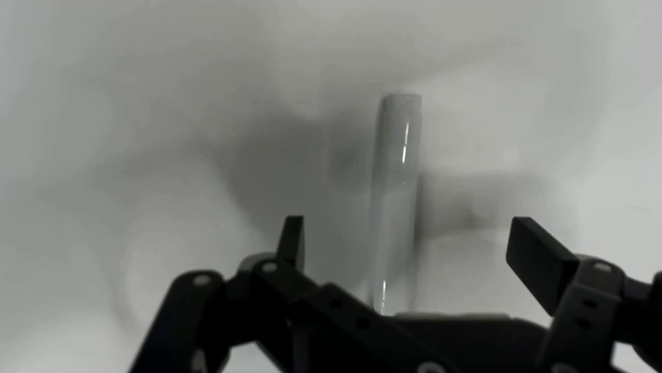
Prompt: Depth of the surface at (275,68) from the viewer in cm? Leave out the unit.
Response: 18.1

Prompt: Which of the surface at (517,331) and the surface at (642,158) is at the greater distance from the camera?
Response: surface at (642,158)

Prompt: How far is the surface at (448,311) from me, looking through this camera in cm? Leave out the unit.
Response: 21.5

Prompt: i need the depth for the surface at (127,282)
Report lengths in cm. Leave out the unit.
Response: 20.5

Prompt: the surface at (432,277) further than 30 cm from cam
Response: No.

